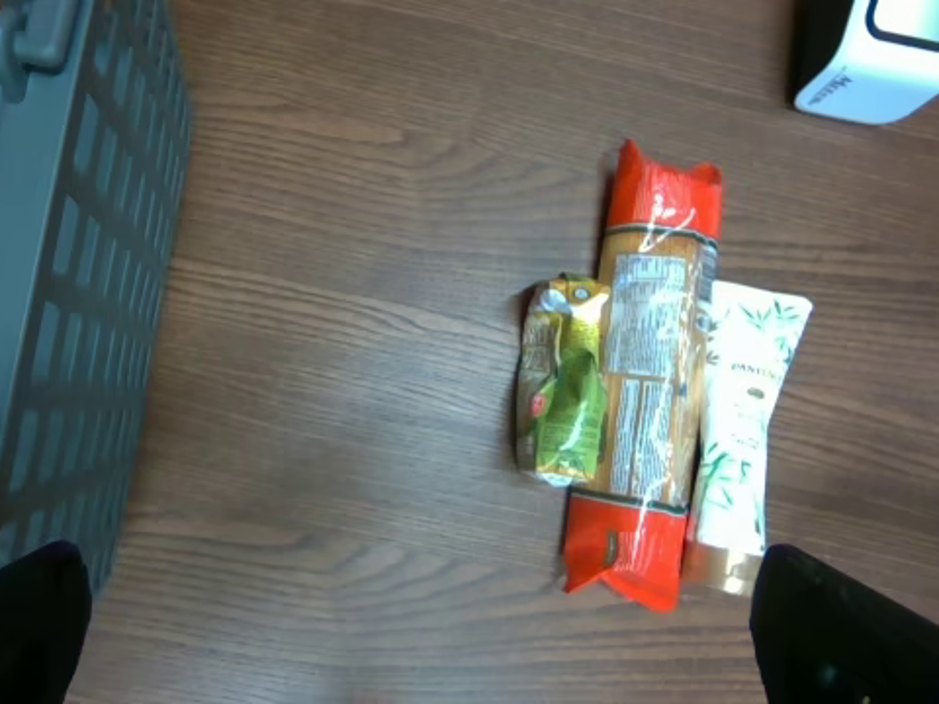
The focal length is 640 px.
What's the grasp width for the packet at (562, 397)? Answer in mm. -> About 51 millimeters.
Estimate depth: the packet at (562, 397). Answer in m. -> About 0.389 meters.
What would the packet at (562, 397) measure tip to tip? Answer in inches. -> About 5.1 inches.
